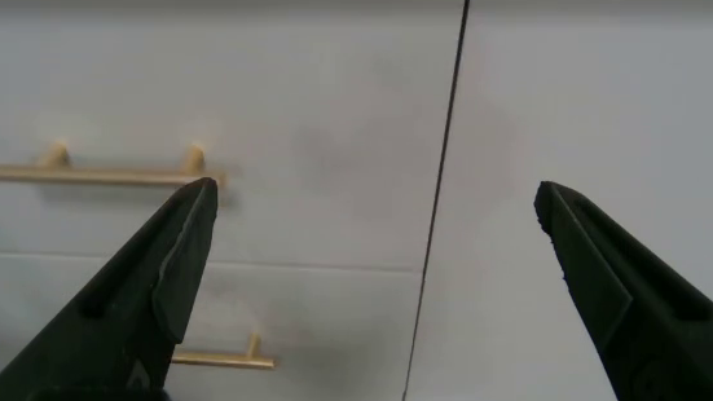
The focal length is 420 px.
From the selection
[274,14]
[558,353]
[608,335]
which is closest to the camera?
[608,335]

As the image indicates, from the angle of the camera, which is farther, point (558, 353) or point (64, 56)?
point (558, 353)

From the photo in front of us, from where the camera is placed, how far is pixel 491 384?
0.540m

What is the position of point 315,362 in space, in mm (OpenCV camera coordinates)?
(-48, 188, 488)

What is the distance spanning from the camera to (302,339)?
45.0 centimetres

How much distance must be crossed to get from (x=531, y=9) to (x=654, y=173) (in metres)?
0.158

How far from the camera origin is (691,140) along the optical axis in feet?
0.868

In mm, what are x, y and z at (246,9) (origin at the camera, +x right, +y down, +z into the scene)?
(-54, -94, 207)

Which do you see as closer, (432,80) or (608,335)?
(608,335)

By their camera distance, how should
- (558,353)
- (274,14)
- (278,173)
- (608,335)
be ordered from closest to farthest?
1. (608,335)
2. (274,14)
3. (278,173)
4. (558,353)

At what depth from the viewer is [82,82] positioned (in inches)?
9.30

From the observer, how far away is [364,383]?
0.529 meters

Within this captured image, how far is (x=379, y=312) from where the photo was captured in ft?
1.350

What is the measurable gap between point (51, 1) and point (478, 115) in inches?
9.16

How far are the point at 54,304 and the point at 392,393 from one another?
1.317 feet

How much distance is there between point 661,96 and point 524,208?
0.353 ft

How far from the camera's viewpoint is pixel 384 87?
239mm

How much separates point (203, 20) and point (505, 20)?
151 mm

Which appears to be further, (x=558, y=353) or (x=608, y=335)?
(x=558, y=353)

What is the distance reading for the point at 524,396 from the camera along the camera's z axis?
57.0cm

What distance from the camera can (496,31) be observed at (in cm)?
21.5

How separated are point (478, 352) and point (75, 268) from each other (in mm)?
416

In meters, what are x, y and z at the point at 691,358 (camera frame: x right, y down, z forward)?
(0.054, 0.026, 0.068)
